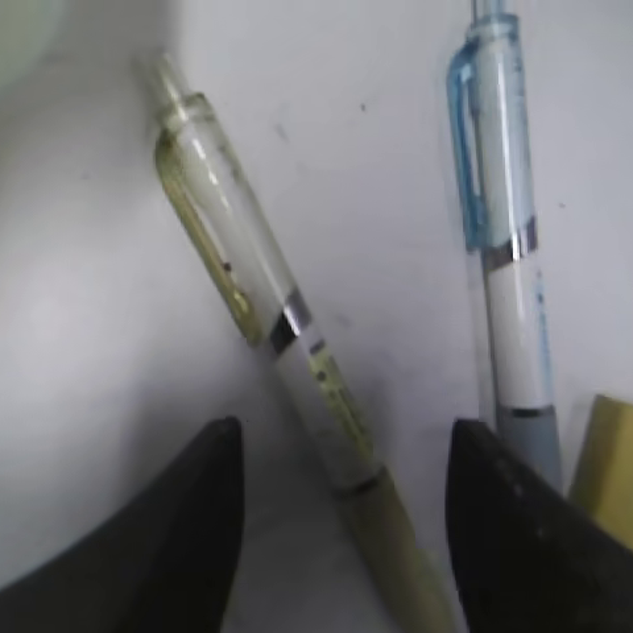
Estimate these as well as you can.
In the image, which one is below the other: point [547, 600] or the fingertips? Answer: point [547, 600]
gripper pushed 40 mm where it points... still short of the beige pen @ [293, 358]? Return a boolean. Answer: false
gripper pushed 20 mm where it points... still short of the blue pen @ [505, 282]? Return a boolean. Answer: true
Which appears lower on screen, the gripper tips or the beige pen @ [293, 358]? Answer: the gripper tips
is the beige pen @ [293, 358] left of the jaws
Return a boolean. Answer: true
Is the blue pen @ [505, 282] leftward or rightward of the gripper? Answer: right
